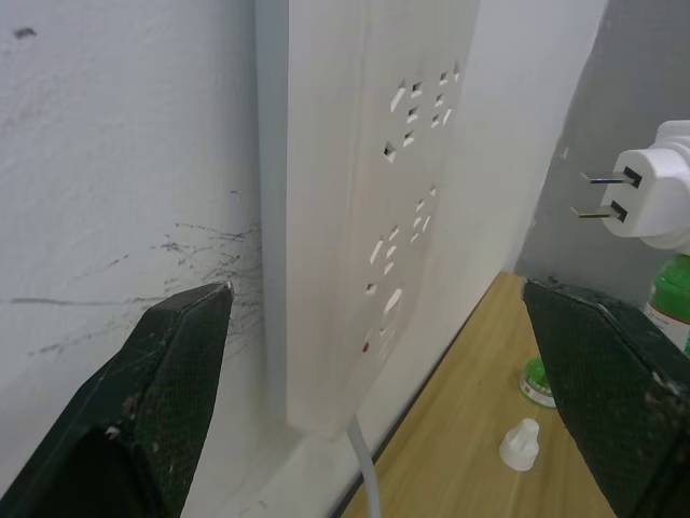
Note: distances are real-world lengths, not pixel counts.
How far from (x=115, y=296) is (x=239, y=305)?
3.6 centimetres

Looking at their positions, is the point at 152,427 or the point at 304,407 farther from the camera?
the point at 304,407

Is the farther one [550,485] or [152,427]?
[550,485]

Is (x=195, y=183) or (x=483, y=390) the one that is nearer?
(x=195, y=183)

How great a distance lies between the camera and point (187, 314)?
8.0 cm

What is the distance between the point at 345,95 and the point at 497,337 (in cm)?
42.8

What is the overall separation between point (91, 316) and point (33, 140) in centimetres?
3.5

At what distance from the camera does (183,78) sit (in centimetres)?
8.6

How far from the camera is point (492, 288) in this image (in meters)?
0.565

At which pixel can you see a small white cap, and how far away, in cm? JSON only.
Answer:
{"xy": [519, 446], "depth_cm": 32.3}

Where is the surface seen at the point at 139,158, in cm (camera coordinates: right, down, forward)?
(-4.2, -2.0, 8.5)

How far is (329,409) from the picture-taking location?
148mm

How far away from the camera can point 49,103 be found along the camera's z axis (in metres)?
0.070

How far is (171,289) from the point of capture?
10.2 cm

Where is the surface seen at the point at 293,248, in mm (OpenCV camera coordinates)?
(-14, -3, 114)

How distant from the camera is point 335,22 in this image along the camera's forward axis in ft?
0.291

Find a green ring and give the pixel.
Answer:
[536, 379]

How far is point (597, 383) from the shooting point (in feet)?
0.236

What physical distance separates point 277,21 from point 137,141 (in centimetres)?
3.8
